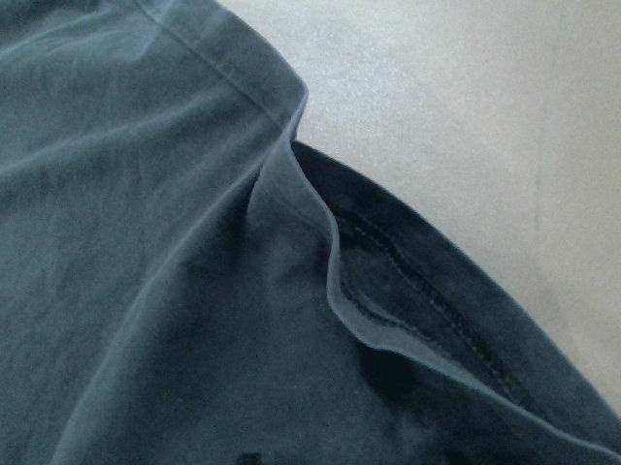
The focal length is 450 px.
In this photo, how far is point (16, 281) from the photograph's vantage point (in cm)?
21.1

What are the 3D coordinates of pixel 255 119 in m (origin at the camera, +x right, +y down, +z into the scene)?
(-0.025, -0.049, 0.197)

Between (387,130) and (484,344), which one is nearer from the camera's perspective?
(484,344)

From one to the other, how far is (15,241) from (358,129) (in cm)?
17.4

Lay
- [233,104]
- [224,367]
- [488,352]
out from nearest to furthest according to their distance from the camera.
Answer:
[488,352], [224,367], [233,104]

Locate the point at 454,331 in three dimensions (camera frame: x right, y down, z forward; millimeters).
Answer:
(51, 36, 161)

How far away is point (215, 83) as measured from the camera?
8.06 inches

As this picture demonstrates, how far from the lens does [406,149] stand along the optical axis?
0.602ft

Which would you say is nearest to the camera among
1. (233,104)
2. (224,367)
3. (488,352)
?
(488,352)

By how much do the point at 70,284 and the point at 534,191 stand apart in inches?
7.76

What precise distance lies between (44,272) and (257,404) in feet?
0.392

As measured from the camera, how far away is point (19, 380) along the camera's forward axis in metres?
0.194

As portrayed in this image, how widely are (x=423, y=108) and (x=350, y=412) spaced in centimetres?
12.4

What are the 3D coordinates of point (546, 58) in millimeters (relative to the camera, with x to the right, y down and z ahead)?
(94, -69, 179)

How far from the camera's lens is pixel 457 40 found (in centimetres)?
19.3

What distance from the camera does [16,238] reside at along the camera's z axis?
0.219 metres

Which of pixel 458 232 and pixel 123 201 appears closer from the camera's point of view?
pixel 458 232

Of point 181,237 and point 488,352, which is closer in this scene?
point 488,352

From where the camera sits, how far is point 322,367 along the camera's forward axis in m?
0.167

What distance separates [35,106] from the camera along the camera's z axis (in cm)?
23.6

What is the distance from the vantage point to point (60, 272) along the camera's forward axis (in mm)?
205

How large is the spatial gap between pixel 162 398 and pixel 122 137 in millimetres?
119

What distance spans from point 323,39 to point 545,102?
0.337 ft
